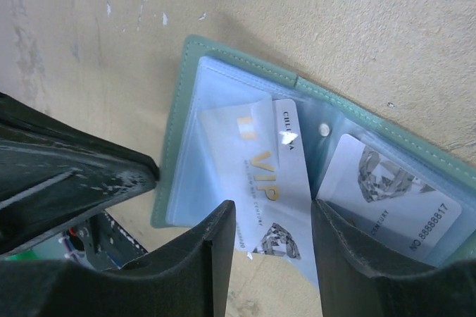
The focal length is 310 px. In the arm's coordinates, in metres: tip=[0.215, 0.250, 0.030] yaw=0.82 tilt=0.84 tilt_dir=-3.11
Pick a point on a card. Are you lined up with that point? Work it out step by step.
Card: pixel (383, 199)
Where the gripper would land if lowered vertically: (282, 200)
Error right in the image ≈ 0.049 m
Error up in the image ≈ 0.012 m
Image right, in the arm's axes = (cos(yaw), sin(yaw)) = (cos(0.82), sin(0.82)) = (0.682, 0.731)
Image up, in the arm's axes = (-sin(yaw), cos(yaw)) = (-0.731, 0.682)
Move = error right * image right + error up * image up = 0.049 * (0.682, 0.731) + 0.012 * (-0.731, 0.682) = (0.025, 0.044) m
Goal = tip + move = (0.215, 0.250) + (0.025, 0.044) = (0.240, 0.294) m
Length of the move = sqrt(0.025^2 + 0.044^2) = 0.051 m
Lined up (within 0.02 m)? 0.051 >= 0.02, so no
